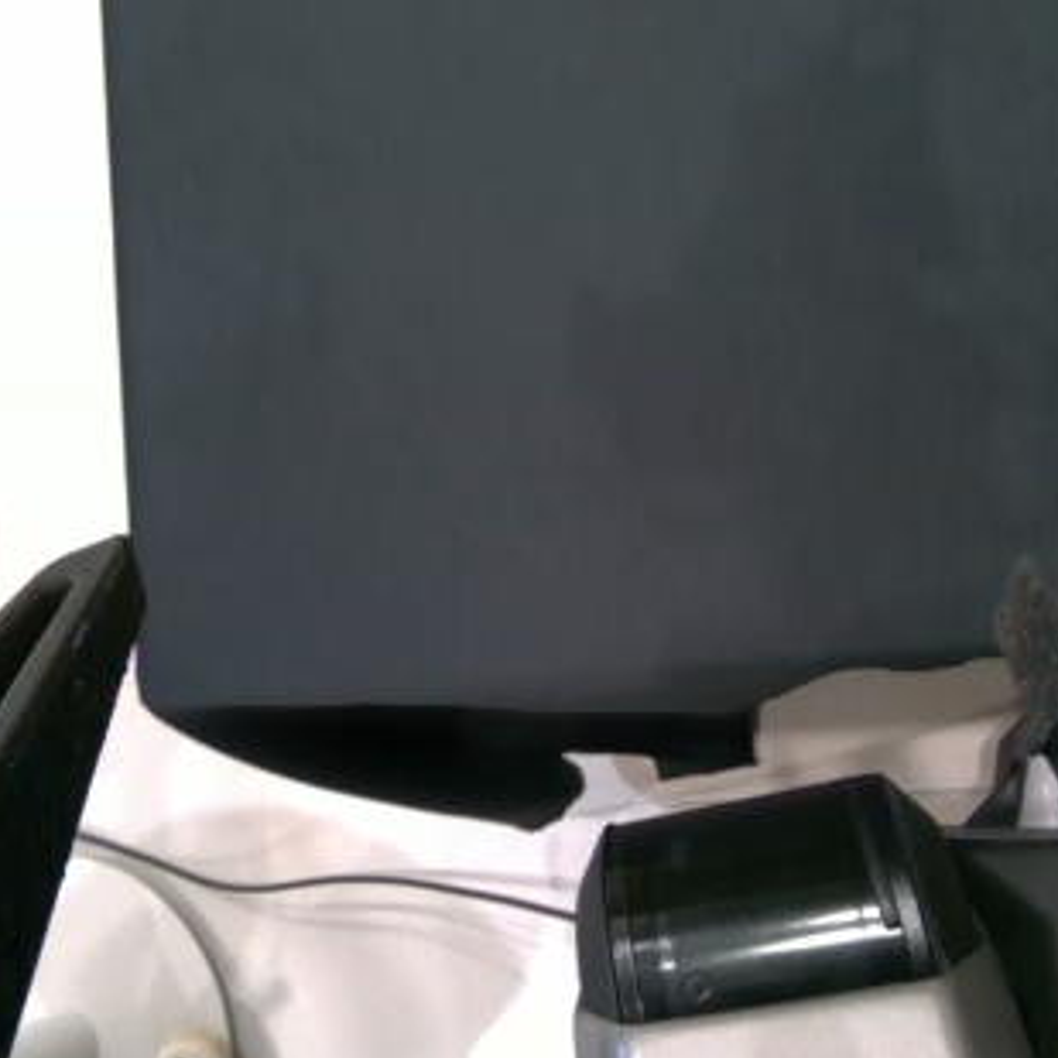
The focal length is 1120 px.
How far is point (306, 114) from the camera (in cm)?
42.8
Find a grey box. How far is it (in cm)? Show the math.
Pixel: (789, 1025)
Opposite edges: (580, 988), (1012, 993)
Apparent size = sqrt((1012 - 580)**2 + (993 - 988)**2) = 432 px
Real size ~ 9.1 cm
Depth = focal length * real size / apparent size = 1120 * 9.1 / 432 = 23.6 cm
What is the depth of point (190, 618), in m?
0.442
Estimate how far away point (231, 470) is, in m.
0.437
